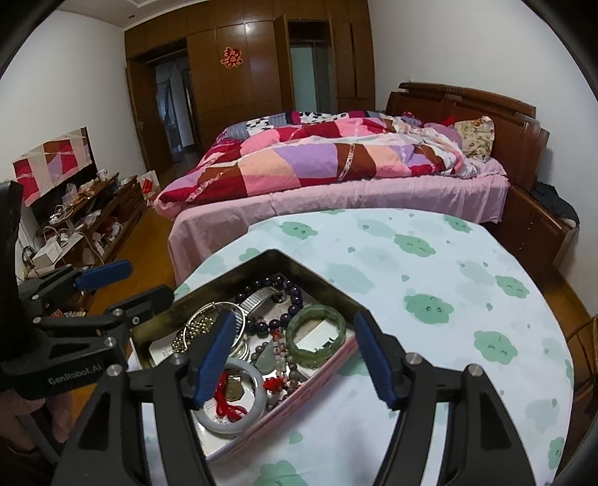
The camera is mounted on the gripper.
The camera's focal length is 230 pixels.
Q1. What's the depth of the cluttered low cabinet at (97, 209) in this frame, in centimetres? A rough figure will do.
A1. 131 centimetres.

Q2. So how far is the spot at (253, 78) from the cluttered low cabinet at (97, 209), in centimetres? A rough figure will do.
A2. 250 centimetres.

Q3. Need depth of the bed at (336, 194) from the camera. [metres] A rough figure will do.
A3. 0.85 metres.

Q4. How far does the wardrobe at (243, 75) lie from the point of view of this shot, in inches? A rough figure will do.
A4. 91 inches.

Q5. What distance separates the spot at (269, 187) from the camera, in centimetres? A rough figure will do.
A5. 84 centimetres.

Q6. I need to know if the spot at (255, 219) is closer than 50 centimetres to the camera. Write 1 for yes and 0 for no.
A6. 0

